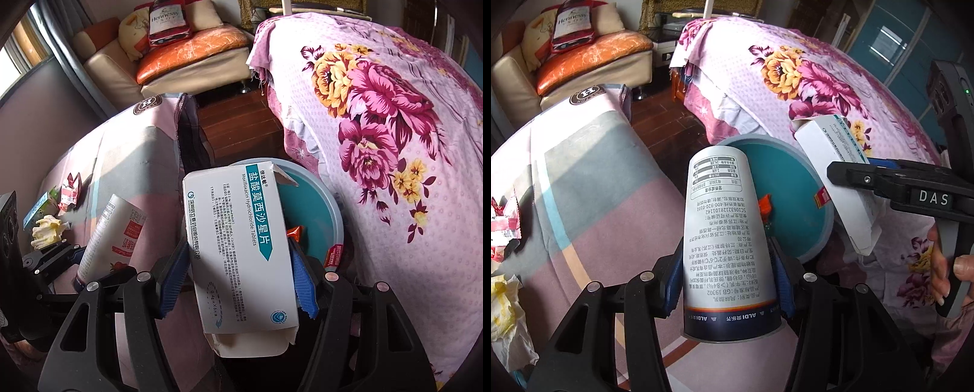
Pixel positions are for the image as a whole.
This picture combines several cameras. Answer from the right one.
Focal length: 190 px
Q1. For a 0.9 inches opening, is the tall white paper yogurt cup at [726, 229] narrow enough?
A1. No.

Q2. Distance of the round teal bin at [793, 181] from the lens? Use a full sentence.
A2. The range from the camera to the round teal bin at [793, 181] is 373 millimeters.

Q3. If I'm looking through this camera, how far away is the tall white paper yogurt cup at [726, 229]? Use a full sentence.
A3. The camera sees the tall white paper yogurt cup at [726, 229] at a depth of 88 millimeters.

